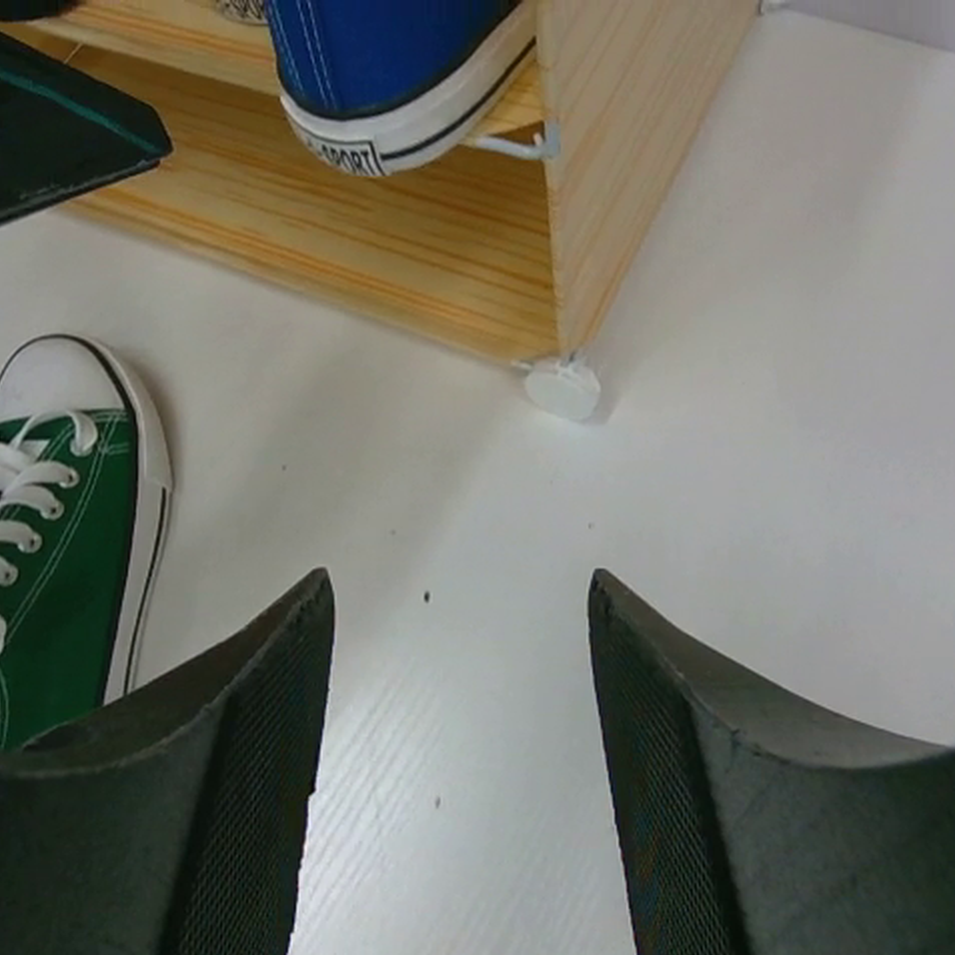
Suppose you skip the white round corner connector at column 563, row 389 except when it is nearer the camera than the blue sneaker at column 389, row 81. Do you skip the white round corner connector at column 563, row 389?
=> yes
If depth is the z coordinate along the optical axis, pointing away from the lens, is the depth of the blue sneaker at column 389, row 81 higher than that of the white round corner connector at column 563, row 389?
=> no
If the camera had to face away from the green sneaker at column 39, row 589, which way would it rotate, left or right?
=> right
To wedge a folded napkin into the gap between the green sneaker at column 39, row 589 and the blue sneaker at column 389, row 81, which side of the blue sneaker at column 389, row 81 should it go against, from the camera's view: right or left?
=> left
